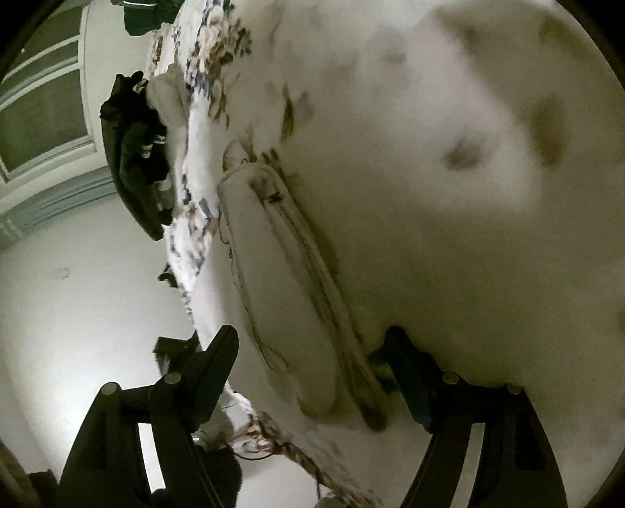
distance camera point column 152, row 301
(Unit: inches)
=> Looks like 71.9 in.
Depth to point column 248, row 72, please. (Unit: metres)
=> 0.136 m or so.
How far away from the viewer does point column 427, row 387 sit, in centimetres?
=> It's 6.4 cm away.
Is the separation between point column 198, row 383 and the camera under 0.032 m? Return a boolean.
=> False
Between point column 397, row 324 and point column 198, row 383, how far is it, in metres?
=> The distance is about 0.084 m.
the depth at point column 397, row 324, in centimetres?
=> Point column 397, row 324 sits about 9.9 cm away.
